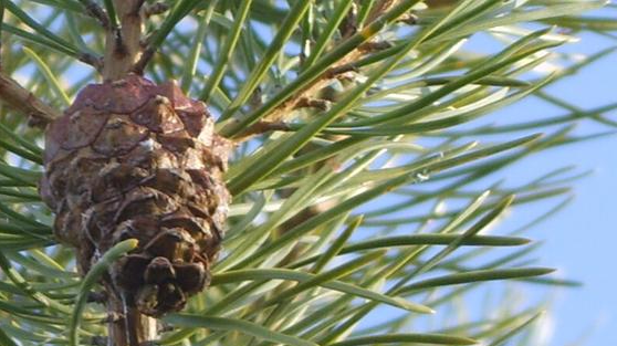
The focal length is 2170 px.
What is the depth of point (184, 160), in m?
0.393
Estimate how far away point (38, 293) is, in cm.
42.9
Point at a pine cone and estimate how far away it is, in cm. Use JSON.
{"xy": [138, 188], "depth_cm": 39.0}
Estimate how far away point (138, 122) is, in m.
0.396
